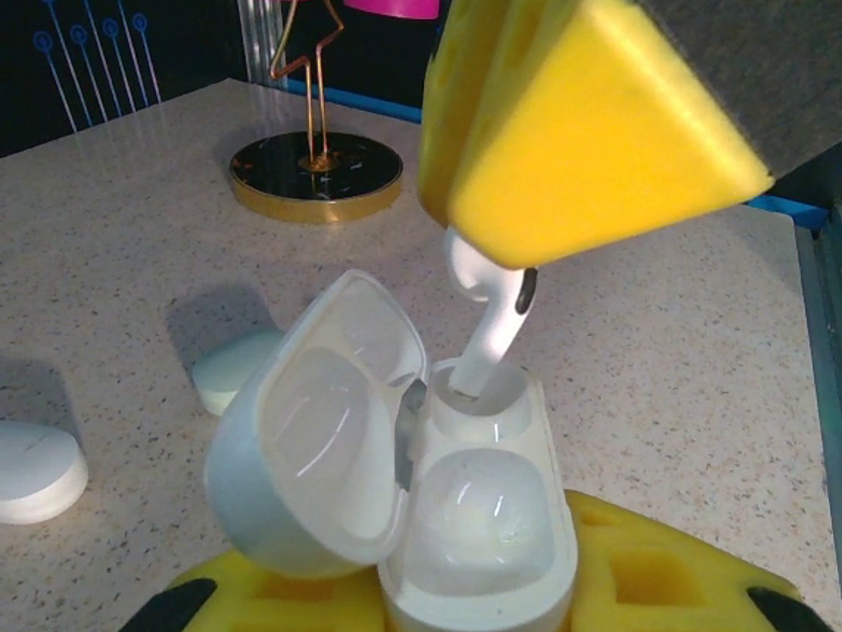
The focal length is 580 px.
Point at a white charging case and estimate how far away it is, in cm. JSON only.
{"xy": [345, 469], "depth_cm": 5.7}
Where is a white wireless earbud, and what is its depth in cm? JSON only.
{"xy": [482, 280], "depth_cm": 8.9}
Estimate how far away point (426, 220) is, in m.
0.503
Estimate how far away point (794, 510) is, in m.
0.300
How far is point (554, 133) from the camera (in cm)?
6.8
